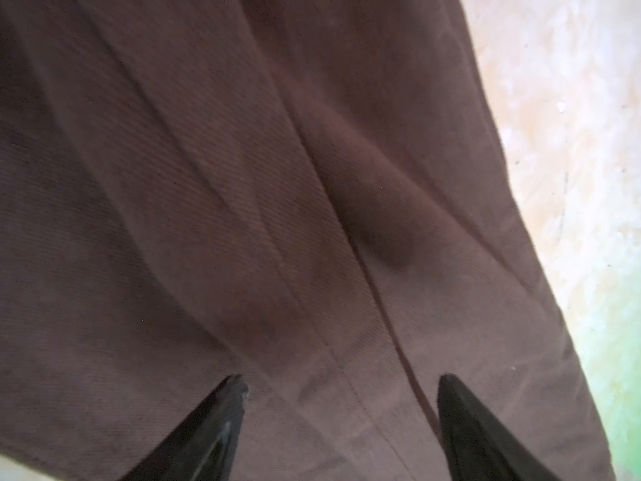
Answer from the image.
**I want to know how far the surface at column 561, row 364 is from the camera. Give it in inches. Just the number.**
7.6

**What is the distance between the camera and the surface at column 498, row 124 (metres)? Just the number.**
0.137

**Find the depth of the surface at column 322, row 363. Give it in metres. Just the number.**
0.122

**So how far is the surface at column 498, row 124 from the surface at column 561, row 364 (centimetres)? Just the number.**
17.9

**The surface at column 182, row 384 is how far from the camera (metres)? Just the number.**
0.111

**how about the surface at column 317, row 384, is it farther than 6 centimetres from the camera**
Yes.

